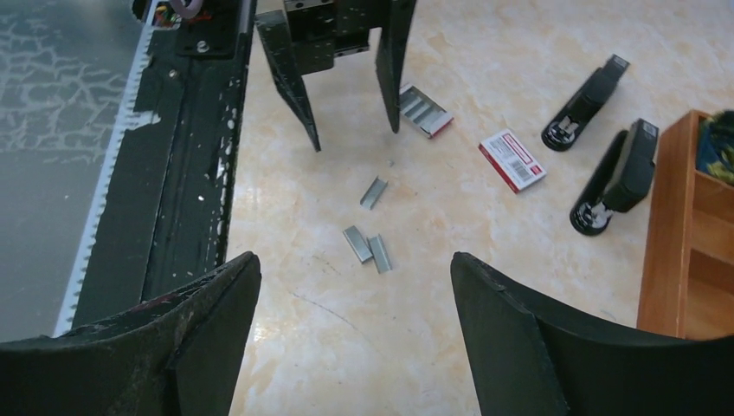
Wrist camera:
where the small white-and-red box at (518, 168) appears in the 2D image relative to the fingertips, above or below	above
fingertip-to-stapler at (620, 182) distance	29.9 centimeters
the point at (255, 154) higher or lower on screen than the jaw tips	higher
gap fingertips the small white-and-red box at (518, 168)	30.7 centimeters
